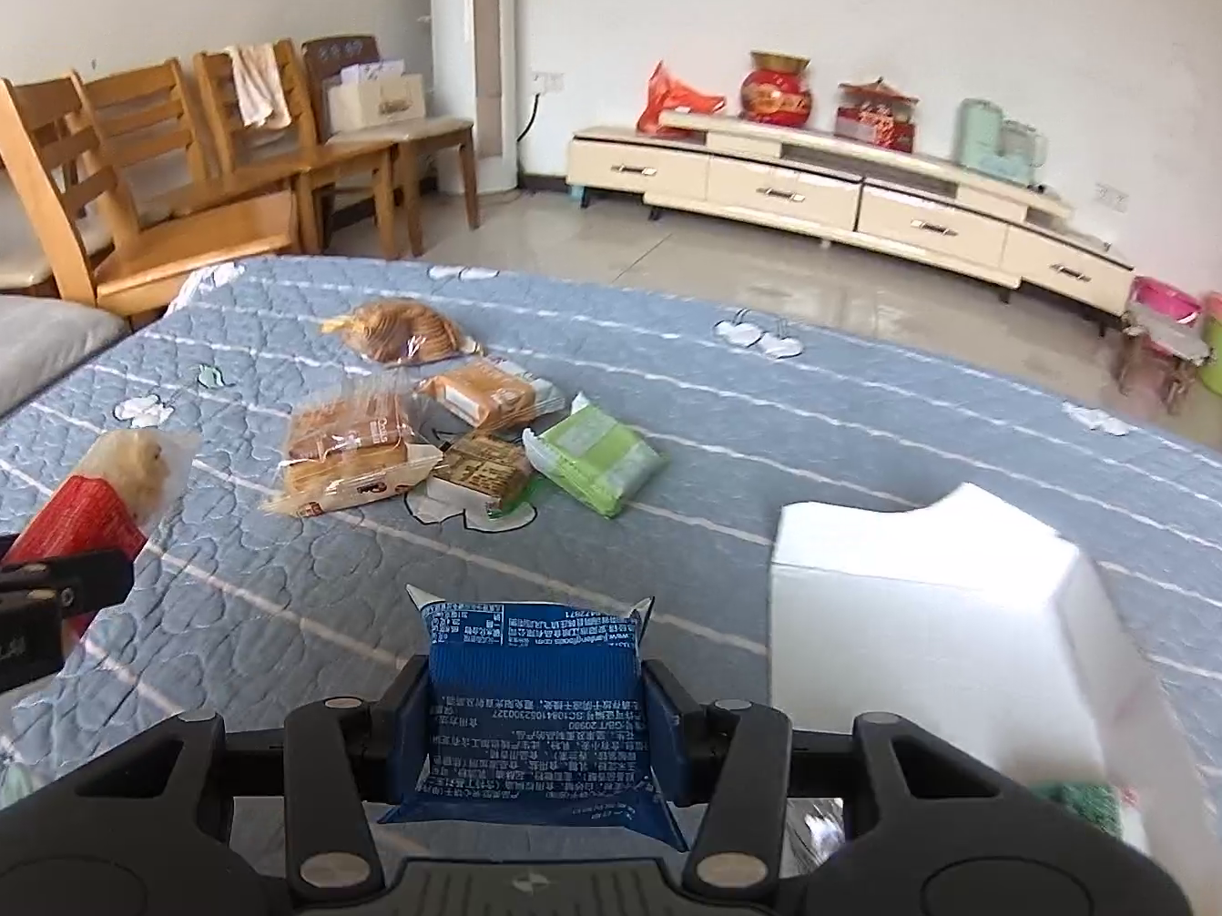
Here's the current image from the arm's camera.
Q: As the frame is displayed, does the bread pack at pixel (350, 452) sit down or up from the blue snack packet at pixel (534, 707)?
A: up
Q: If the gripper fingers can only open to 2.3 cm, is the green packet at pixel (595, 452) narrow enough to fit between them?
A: No.
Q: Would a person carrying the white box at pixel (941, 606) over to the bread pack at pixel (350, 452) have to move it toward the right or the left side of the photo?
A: left
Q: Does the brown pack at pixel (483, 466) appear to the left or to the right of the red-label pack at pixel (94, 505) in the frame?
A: right
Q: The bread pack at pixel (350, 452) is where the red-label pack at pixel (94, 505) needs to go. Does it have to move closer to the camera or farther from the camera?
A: farther
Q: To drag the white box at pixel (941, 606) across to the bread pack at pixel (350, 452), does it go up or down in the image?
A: up
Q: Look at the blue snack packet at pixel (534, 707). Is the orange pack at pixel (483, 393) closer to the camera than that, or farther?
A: farther
